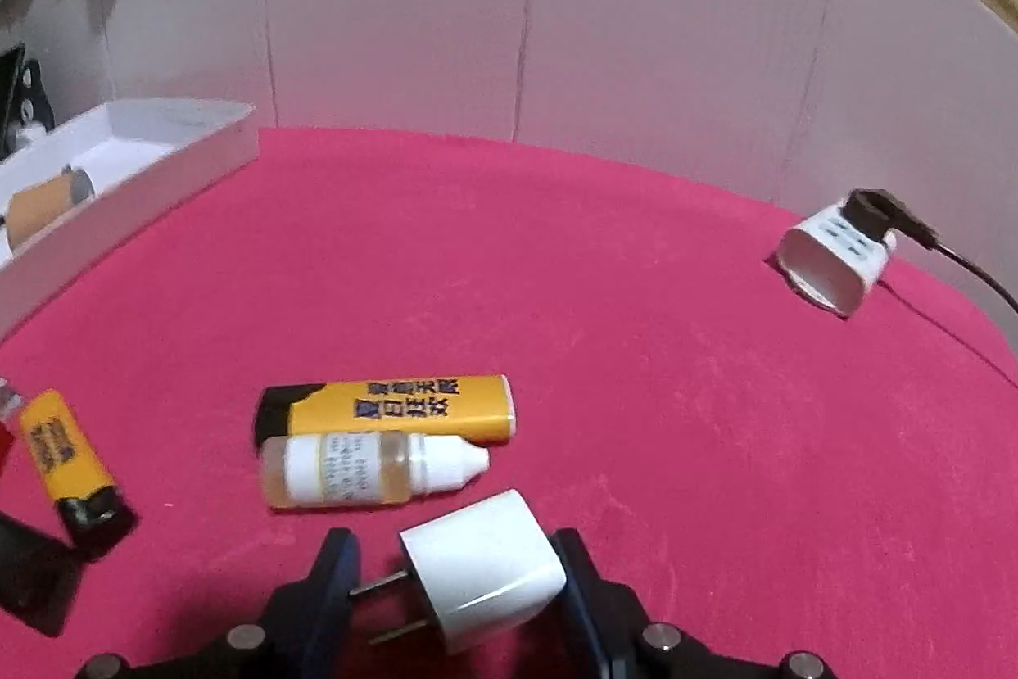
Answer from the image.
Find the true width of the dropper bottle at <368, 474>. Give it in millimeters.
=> I'd estimate 19 mm.
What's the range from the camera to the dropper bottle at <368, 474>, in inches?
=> Estimated at 5.0 in.
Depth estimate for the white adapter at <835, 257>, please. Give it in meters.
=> 0.195 m from the camera.
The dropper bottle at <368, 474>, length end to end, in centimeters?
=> It's about 6.2 cm long.
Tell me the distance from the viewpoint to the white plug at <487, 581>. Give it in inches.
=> It's roughly 3.8 in from the lens.
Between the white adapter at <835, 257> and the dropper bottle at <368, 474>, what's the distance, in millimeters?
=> Around 247 mm.
